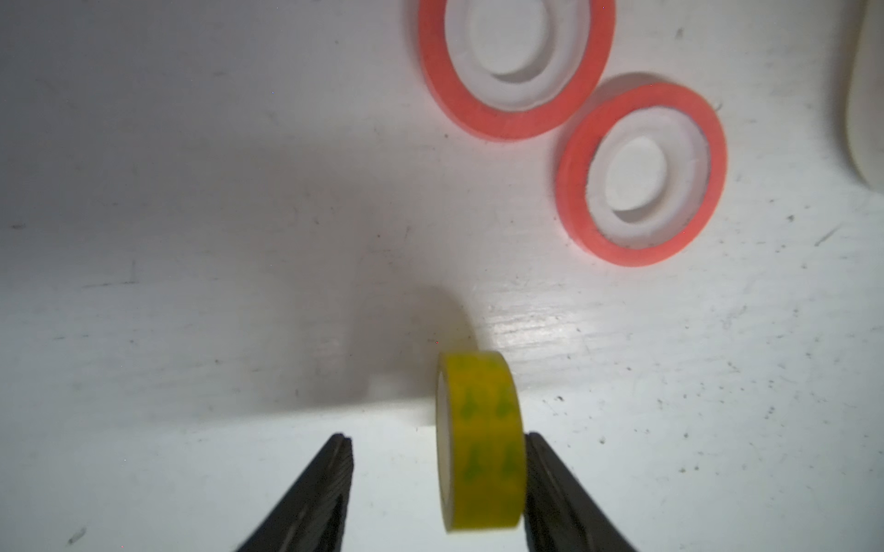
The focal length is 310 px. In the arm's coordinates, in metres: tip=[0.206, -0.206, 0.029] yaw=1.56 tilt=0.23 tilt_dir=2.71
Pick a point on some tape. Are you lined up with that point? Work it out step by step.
Tape: pixel (661, 112)
Spot straight below the gripper: (438, 446)
Error right in the image ≈ 0.069 m
Error up in the image ≈ 0.093 m
Image right, in the arm's axes = (cos(yaw), sin(yaw)) = (cos(1.56), sin(1.56)) = (0.011, 1.000)
Image up, in the arm's axes = (-sin(yaw), cos(yaw)) = (-1.000, 0.011)
Move = error right · image right + error up · image up = 0.069 · (0.011, 1.000) + 0.093 · (-1.000, 0.011) = (-0.092, 0.070) m
Goal = tip + move = (0.206, -0.206) + (-0.092, 0.070) = (0.114, -0.136) m
Distance to move = √((-0.092)² + 0.070²) = 0.116 m
Lined up (within 0.02 m)? 0.116 ≥ 0.02, so no
